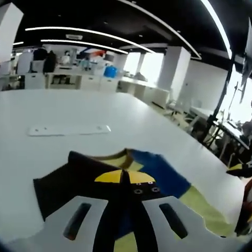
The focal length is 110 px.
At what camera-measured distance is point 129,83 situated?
300.0 centimetres

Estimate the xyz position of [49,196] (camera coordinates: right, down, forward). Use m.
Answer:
(-0.144, 0.134, 0.141)

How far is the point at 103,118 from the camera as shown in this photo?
0.49 meters

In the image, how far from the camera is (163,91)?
10.289ft

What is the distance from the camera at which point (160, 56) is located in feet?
13.56

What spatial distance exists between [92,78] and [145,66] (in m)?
3.88

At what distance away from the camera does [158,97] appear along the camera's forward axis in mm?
3358

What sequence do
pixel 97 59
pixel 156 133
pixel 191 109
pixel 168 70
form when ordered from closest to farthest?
pixel 156 133, pixel 191 109, pixel 168 70, pixel 97 59

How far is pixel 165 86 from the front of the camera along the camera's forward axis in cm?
368.5

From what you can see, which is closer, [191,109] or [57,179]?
[57,179]

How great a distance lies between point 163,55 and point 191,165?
16.848 feet

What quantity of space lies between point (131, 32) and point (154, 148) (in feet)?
15.98

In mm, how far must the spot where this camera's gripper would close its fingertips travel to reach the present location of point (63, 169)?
165

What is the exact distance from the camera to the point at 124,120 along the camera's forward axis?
0.52 metres

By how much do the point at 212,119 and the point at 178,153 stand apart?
446 millimetres

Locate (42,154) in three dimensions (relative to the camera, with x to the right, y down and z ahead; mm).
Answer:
(-216, 74, 225)

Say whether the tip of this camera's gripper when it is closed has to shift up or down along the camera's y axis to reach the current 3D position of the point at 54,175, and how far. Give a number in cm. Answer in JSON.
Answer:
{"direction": "down", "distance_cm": 5.8}

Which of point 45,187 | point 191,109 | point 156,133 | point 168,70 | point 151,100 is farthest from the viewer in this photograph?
point 168,70

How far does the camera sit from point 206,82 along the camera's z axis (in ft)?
10.38

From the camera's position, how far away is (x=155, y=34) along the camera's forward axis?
300.1 cm

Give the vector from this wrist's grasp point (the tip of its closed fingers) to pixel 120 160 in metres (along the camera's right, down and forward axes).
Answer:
(-0.010, 0.044, 0.168)

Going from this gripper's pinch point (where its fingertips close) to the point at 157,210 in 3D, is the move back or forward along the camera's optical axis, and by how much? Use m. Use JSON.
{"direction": "back", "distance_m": 0.077}

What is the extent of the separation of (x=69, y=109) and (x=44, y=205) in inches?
17.35

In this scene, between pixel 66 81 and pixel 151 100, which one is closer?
pixel 151 100

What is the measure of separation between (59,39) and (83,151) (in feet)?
20.14

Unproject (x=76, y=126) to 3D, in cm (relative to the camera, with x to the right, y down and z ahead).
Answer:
(-17.9, 0.3, 37.7)

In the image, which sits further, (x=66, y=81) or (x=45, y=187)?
(x=66, y=81)
